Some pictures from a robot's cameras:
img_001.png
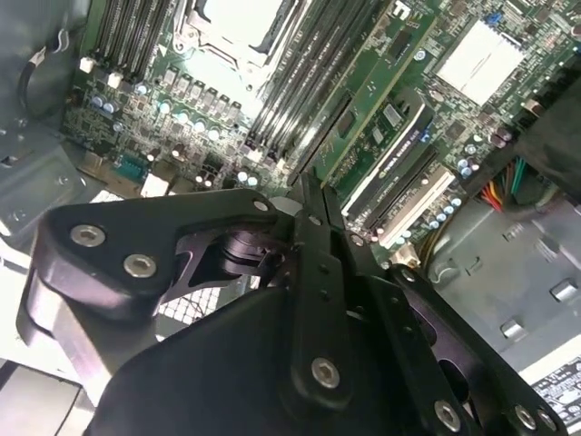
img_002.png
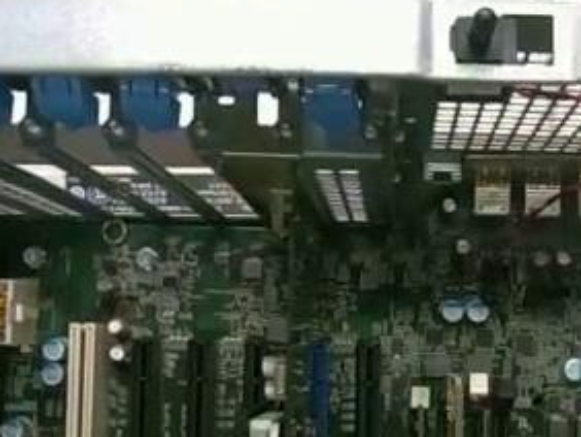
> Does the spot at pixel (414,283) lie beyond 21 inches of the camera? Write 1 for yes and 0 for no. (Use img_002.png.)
0
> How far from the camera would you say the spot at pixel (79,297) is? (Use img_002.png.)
Close to 12.5 inches.
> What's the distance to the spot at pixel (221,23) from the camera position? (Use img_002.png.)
I'd estimate 6.5 inches.
